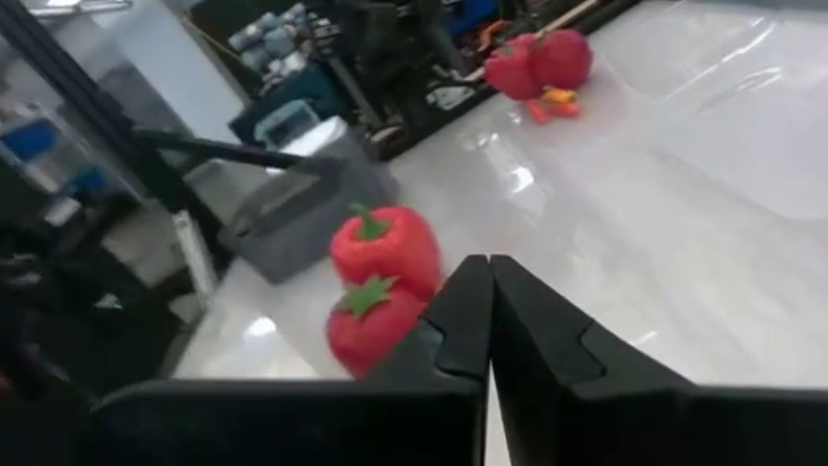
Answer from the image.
Q1. what in-plane offset gets the end effector aligned with the red fruit located at (x=373, y=317) in the wrist cam view
In cm, please. A rough figure will do.
A1. left: 6, then down: 13

Q2. How far left/right must the TCP travel to sit in line with the red pepper located at (x=384, y=244) in cm? A rough figure will do.
A2. left: 5

Q3. How far ahead of the fingertips is the red pepper located at (x=384, y=244), measured along the gripper's pointing direction in cm? A rough figure will do. Digits only.
A3. 23

